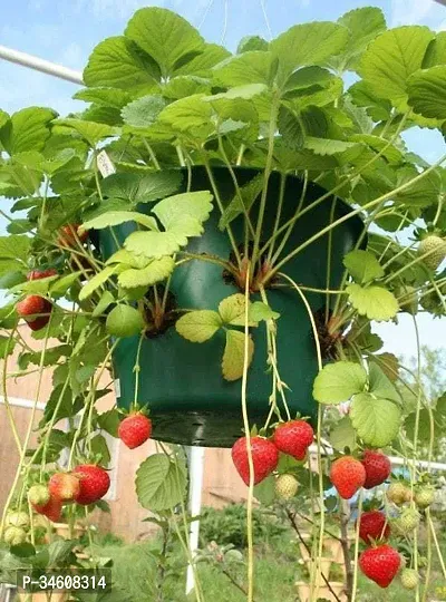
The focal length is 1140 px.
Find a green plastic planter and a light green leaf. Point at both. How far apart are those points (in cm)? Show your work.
Green plastic planter: pixel (203, 287), depth: about 116.3 cm
Light green leaf: pixel (395, 61), depth: about 111.3 cm
Gap in the image plane: about 28.9 cm
Depth gap = 116.3 - 111.3 = 5.0 cm
Total distance = sqrt(gap in the image plane^2 + depth gap^2) = sqrt(28.9^2 + 5.0^2) = 29.3 cm
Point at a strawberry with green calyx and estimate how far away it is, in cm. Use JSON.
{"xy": [259, 457], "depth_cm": 102.5}
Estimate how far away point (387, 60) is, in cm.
111.3
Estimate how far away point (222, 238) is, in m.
1.181
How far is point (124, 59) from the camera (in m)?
1.266
